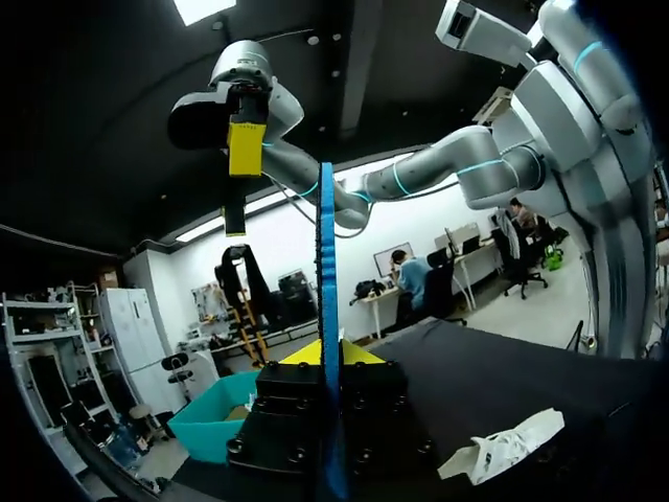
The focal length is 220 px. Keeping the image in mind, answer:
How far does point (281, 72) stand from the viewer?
1.683 metres

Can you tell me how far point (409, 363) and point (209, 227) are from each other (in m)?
3.228

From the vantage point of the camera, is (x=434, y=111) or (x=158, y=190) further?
(x=434, y=111)

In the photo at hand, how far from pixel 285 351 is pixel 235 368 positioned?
897 mm

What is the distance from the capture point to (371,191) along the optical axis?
0.593 metres

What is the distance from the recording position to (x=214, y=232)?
3356mm

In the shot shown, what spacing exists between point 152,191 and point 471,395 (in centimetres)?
406.4

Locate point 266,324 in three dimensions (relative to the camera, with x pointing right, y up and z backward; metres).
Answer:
(-0.886, -0.906, -2.747)

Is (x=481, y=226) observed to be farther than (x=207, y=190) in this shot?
Yes

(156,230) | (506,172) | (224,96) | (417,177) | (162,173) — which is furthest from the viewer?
(156,230)

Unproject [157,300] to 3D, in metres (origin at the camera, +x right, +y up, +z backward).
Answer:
(-2.649, -0.667, -2.513)

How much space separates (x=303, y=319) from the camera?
2816 mm

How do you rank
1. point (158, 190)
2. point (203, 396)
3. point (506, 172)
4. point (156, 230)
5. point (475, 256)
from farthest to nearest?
point (475, 256) > point (156, 230) > point (158, 190) > point (203, 396) > point (506, 172)

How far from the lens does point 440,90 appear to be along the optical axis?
8.237ft

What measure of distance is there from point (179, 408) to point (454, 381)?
339.8cm

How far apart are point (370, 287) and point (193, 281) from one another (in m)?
2.903

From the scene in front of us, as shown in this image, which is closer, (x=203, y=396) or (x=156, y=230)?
(x=203, y=396)

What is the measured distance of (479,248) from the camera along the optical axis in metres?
2.785

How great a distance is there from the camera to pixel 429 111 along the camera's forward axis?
3087 millimetres

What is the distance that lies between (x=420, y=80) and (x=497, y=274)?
369.0cm

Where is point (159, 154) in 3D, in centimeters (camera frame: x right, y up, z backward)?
(-222.4, 131.2, -195.0)

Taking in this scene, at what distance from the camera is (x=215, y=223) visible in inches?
114.80

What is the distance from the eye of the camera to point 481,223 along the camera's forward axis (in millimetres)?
3444
